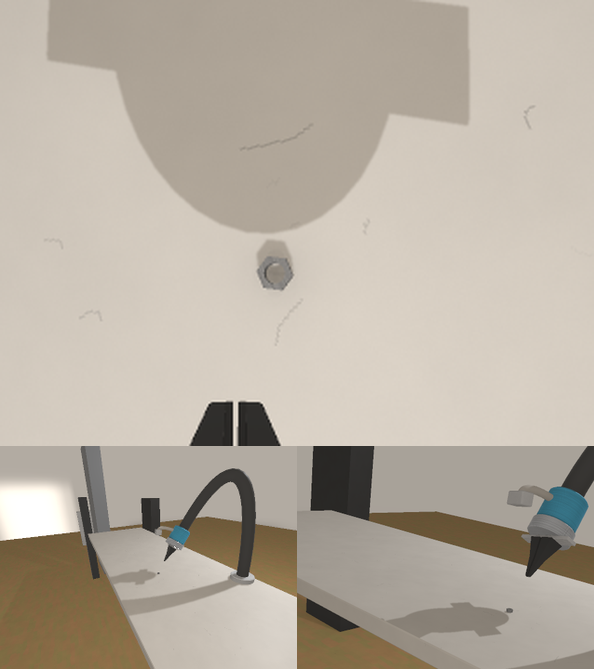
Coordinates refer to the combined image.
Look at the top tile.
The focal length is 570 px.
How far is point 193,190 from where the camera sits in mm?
183

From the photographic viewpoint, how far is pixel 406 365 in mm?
173

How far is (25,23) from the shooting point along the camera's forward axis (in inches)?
7.64

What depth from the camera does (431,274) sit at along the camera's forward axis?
0.18 m

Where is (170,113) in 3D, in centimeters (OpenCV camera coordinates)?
(-4.2, -3.6, 18.7)

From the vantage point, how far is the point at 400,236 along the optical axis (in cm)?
17.7

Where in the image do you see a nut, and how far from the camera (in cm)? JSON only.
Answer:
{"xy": [263, 273], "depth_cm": 17.4}

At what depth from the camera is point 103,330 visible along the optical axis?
181 millimetres

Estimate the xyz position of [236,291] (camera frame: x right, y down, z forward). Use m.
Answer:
(-0.019, 0.022, 0.179)

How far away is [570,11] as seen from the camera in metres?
0.18

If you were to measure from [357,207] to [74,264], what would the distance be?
0.09 meters

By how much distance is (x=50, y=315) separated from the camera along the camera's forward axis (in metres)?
0.18
